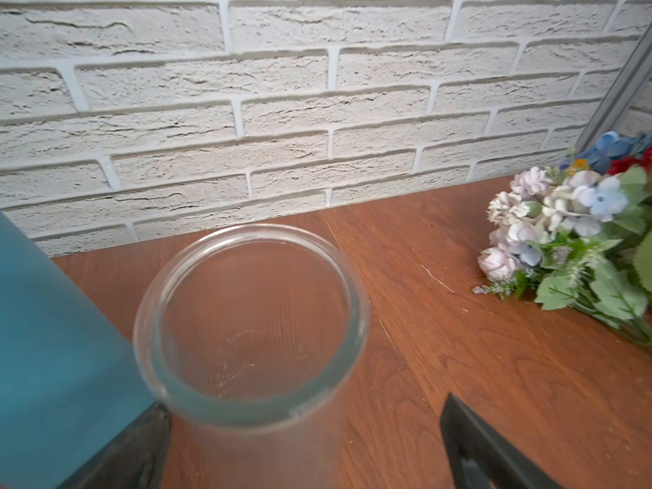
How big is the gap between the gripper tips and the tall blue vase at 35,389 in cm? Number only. 15.3
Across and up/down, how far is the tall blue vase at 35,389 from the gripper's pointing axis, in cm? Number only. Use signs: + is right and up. -14.4, -3.8
